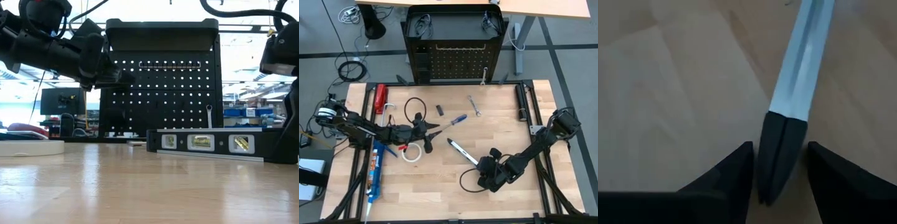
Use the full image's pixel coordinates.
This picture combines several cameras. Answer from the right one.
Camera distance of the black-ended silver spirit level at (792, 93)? around 8.8 centimetres
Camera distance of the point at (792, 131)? around 8.3 centimetres
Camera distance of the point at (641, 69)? around 12.7 centimetres
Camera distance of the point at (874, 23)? around 13.0 centimetres
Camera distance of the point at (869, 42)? around 12.5 centimetres
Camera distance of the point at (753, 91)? around 11.8 centimetres
